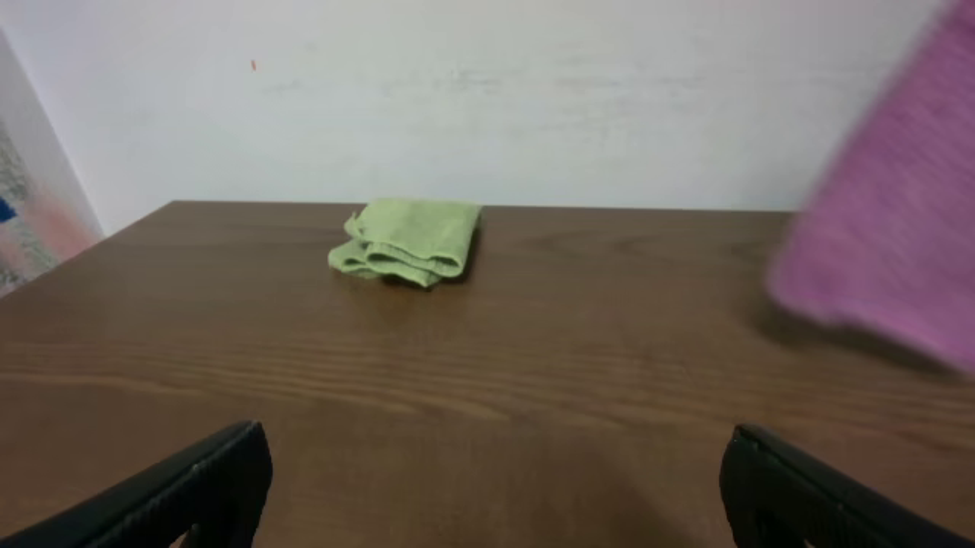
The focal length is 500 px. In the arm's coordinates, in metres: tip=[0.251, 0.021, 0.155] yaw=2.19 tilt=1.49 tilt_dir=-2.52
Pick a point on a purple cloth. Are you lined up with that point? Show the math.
Purple cloth: pixel (875, 265)
Where the gripper would land if lowered straight down: below the picture
Offset right in the picture ~ 0.235 m
Offset up in the picture ~ 0.200 m
Picture right, in the arm's axes = (cos(yaw), sin(yaw)) = (cos(2.19), sin(2.19)) = (-0.580, 0.814)
Picture up, in the arm's axes = (-sin(yaw), cos(yaw)) = (-0.814, -0.580)
Move = offset right * picture right + offset up * picture up = 0.235 * (-0.580, 0.814) + 0.200 * (-0.814, -0.580) = (-0.299, 0.075) m
New position = tip + move = (0.251, 0.021) + (-0.299, 0.075) = (-0.048, 0.096) m
Distance to move = sqrt((-0.299)**2 + 0.075**2) = 0.308 m
Lined up (within 0.02 m)? 0.308 >= 0.02, so no
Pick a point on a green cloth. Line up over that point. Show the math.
Green cloth: pixel (412, 235)
Where the gripper would land if lowered straight down: below the picture
Offset right in the picture ~ -0.081 m
Offset up in the picture ~ 0.369 m
Picture right, in the arm's axes = (cos(yaw), sin(yaw)) = (cos(2.19), sin(2.19)) = (-0.580, 0.814)
Picture up, in the arm's axes = (-sin(yaw), cos(yaw)) = (-0.814, -0.580)
Move = offset right * picture right + offset up * picture up = -0.081 * (-0.580, 0.814) + 0.369 * (-0.814, -0.580) = (-0.253, -0.280) m
New position = tip + move = (0.251, 0.021) + (-0.253, -0.280) = (-0.002, -0.259) m
Distance to move = sqrt((-0.253)**2 + (-0.280)**2) = 0.377 m
Lined up before the move (within 0.02 m)? 0.377 >= 0.02, so no
